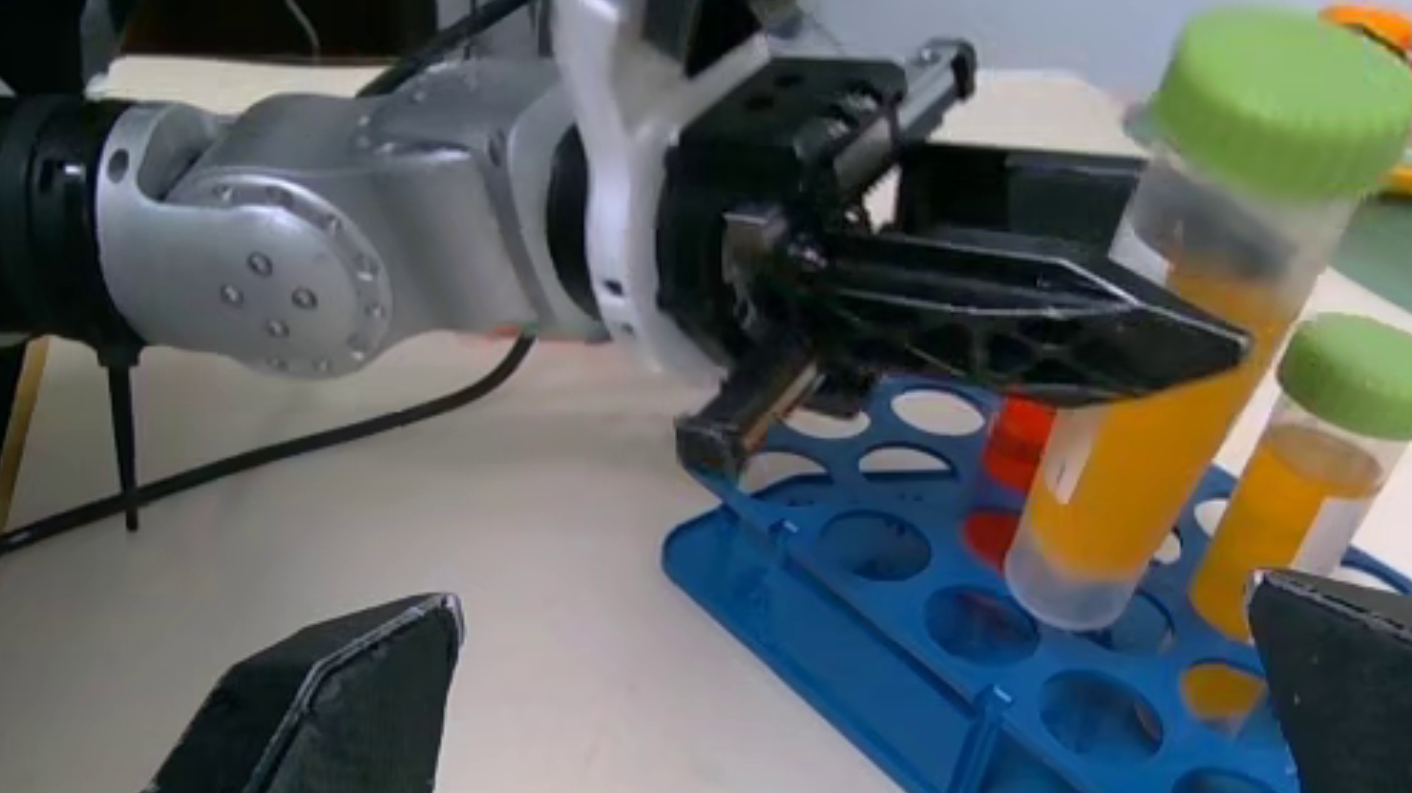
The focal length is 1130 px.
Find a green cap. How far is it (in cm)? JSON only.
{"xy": [1278, 104], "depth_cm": 16.6}
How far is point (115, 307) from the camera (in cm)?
24.9
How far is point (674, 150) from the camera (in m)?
0.206
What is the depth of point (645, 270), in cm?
21.2
